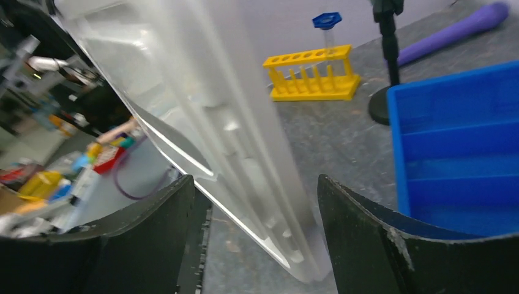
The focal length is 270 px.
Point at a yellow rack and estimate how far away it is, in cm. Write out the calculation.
Position in the image: (330, 87)
Edges: (272, 84), (352, 71)
Span in pixels = sqrt((352 - 272)**2 + (84 - 71)**2) = 81 px
Actual span ~ 20.4 cm
Distance = focal length * actual span / span in pixels = 270 * 20.4 / 81 = 68.0 cm
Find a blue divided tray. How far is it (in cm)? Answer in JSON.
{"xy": [455, 111], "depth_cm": 41.6}
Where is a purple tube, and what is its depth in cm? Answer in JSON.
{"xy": [491, 15], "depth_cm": 51.8}
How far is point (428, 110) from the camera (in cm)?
42.6
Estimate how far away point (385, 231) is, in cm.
7.0
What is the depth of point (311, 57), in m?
0.604
